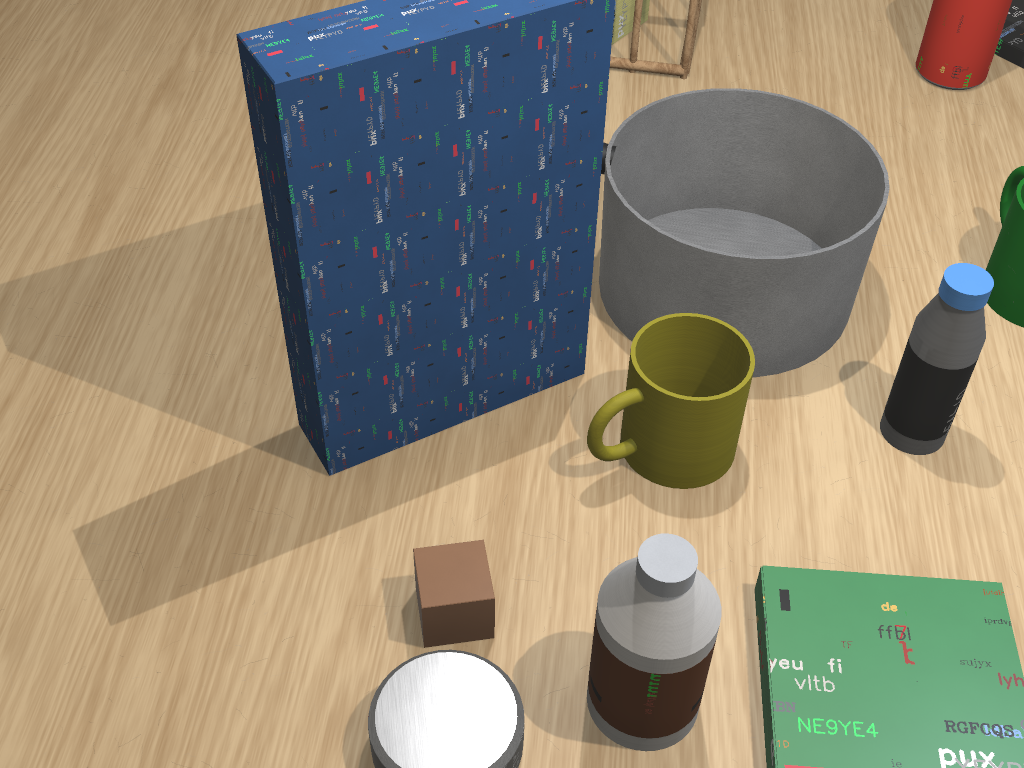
Checking the pot near column 743, row 204 against the box near column 428, row 206, the one with less depth is the box.
Comparing how far the spot at column 683, row 88 and the bottle near column 652, row 645 are from the camera, the farther is the spot at column 683, row 88.
The range from the camera to the spot at column 677, row 41 is 1.220 m.
Measured from the camera, the spot at column 585, row 640 is 0.752 m away.
